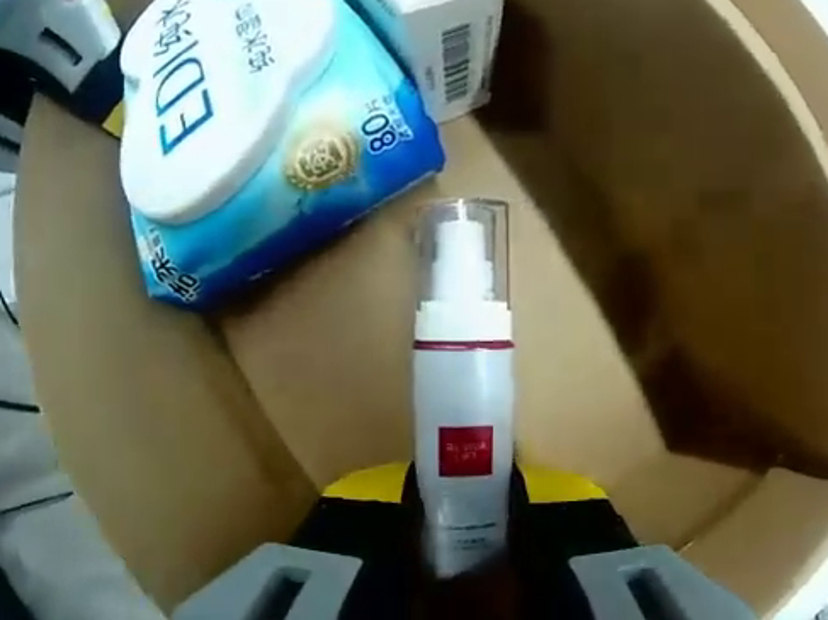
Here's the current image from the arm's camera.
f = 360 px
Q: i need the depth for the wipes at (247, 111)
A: 6.2 cm
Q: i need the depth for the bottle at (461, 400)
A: 9.2 cm
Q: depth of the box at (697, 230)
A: 7.4 cm
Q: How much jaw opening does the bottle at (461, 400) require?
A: 2.8 cm
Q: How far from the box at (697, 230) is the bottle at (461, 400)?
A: 7.6 cm
